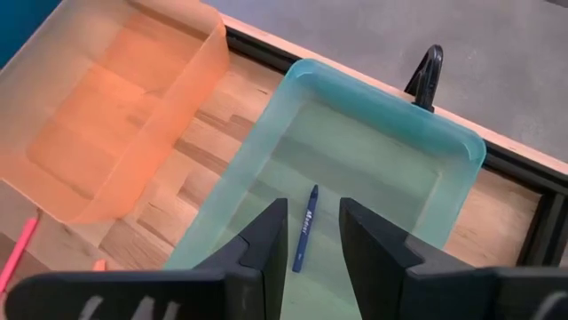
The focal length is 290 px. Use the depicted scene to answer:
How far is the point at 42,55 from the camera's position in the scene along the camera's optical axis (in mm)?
329

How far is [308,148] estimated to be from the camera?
320 mm

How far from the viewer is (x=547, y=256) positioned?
0.842 feet

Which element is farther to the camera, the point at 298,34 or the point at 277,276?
the point at 298,34

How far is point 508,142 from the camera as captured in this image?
0.294 m

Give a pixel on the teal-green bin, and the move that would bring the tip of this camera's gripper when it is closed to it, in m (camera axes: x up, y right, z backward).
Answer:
[444,190], offset (-0.012, 0.148, -0.183)

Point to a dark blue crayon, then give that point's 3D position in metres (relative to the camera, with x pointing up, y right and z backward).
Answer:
(303, 228), at (-0.068, 0.014, -0.293)

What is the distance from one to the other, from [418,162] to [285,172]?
0.469ft

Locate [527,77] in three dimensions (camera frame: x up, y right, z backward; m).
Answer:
(0.348, 0.998, -1.193)

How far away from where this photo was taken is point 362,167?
309 millimetres

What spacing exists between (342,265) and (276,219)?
0.738ft

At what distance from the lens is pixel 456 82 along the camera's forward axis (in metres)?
1.216

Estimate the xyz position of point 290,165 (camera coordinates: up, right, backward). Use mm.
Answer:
(-5, 1, -317)

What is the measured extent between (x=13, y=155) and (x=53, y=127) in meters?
0.057

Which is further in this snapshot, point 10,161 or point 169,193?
point 10,161

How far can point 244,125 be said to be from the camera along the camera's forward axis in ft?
1.102

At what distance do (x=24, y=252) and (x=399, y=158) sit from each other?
42.8 centimetres

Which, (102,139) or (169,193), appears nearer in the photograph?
(169,193)

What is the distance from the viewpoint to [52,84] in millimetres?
355
